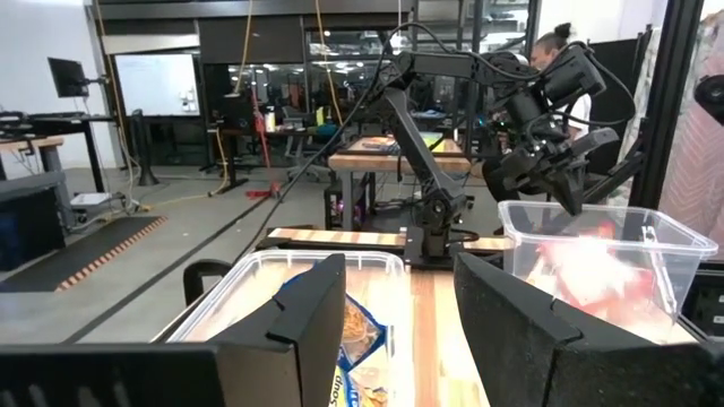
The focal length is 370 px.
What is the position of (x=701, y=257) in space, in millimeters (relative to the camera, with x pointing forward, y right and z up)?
(482, 447, -67)

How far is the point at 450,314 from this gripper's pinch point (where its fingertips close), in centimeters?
54.3

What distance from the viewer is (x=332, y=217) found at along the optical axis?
2802 millimetres

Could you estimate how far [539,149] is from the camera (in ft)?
1.797

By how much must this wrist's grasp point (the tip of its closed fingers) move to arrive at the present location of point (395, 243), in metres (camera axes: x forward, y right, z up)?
(0.750, 0.060, -0.067)

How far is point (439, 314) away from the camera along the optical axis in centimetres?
61.0

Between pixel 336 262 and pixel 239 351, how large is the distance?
5.9 centimetres

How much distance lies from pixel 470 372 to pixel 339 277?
18.23 inches

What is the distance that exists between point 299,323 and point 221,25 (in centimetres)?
559.6

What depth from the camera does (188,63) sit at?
4.668 meters

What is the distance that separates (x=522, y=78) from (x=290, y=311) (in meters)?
0.598

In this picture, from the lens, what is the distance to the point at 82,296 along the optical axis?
2.369m

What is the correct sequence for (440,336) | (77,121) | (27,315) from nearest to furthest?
1. (440,336)
2. (27,315)
3. (77,121)

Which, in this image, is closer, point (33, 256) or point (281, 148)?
point (33, 256)

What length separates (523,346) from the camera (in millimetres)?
68

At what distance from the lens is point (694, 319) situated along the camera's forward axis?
724 mm

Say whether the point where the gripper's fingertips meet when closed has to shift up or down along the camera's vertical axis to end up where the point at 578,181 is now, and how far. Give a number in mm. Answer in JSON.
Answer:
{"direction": "up", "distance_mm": 57}

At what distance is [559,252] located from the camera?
52.3cm

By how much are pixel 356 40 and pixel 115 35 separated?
326.8 centimetres

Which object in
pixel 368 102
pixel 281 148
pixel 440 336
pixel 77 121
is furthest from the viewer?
pixel 281 148

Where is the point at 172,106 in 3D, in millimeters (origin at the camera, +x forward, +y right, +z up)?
(4788, -2537, 1314)

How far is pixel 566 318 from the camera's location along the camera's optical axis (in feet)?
0.217

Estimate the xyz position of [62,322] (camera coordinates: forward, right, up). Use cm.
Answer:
(209.4, -174.8, -67.1)

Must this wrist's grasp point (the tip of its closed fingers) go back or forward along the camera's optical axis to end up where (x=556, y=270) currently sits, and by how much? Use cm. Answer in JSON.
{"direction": "forward", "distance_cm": 42.8}

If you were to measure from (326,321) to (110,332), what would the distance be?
8.092 feet

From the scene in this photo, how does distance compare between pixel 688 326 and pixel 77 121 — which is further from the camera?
pixel 77 121

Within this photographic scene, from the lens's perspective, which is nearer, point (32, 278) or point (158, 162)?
point (32, 278)
